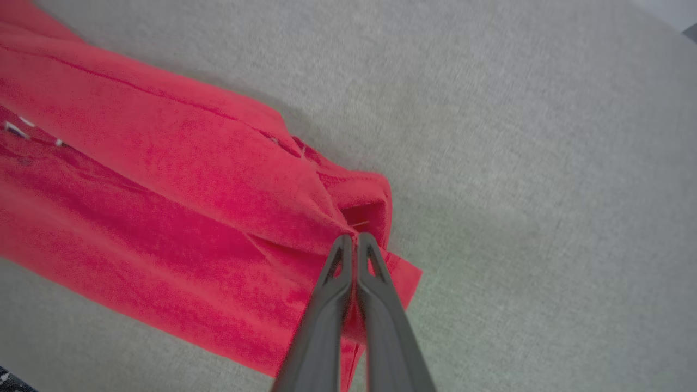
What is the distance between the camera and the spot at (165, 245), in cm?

15 centimeters

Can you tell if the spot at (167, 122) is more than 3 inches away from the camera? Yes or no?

yes

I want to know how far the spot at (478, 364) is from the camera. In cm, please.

16 centimeters

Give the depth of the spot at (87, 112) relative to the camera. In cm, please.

14 centimeters

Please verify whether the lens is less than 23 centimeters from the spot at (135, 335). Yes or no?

yes

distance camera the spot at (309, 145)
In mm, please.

163 millimeters

